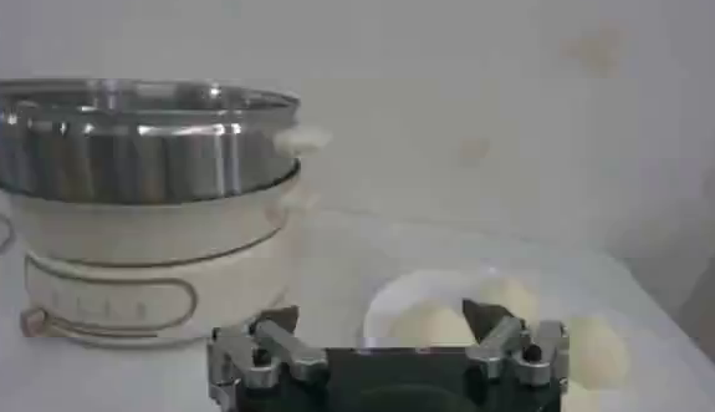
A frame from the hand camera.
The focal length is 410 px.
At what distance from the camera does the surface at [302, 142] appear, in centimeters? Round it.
~43 centimeters
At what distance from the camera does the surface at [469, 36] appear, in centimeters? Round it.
~64 centimeters
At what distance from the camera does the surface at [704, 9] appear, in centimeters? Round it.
~58 centimeters
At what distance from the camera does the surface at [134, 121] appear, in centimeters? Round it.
~31 centimeters
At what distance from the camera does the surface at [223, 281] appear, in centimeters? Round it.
~38 centimeters
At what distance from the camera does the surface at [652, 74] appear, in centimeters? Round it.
~61 centimeters
